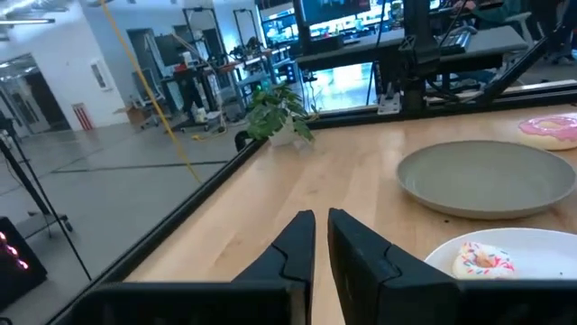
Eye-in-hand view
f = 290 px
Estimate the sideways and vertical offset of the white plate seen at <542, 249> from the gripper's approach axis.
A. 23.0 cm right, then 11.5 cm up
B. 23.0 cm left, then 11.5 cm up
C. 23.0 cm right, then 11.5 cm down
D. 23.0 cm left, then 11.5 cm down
C
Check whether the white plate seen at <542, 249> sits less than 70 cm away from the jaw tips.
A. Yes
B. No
A
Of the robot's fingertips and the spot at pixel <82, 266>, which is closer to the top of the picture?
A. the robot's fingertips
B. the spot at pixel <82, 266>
A
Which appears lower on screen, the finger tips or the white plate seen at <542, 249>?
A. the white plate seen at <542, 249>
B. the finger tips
A
